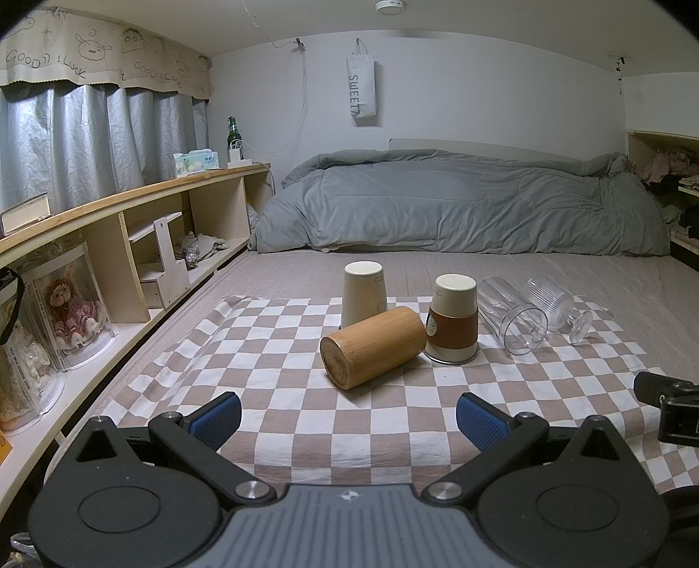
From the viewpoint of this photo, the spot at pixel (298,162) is 1365 mm away.
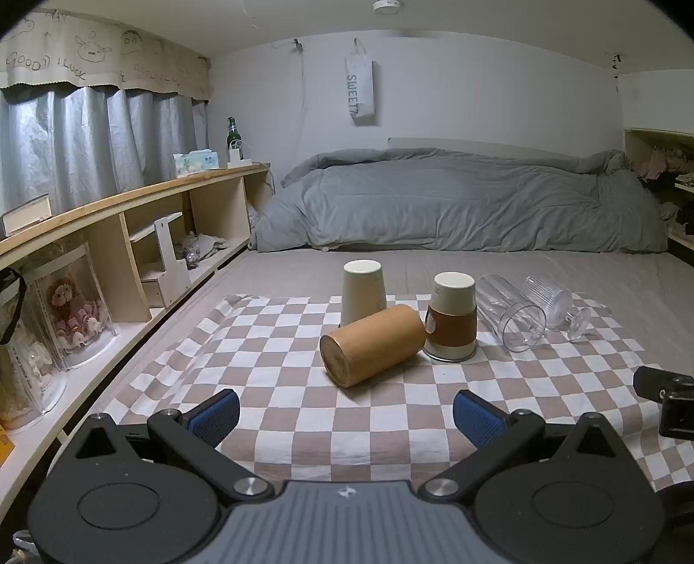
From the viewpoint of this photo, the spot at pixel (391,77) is 1151 mm away.
